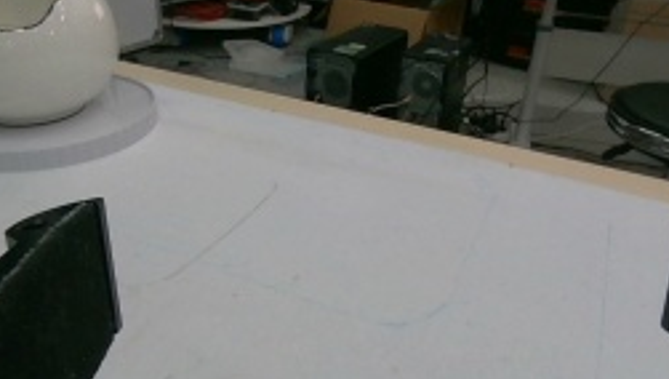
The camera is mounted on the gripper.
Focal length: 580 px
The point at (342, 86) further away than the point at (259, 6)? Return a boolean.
false
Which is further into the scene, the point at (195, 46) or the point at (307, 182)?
point at (195, 46)
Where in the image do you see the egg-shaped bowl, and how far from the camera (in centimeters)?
(14, 44), 36.2 cm
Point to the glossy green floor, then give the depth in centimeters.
not in this picture
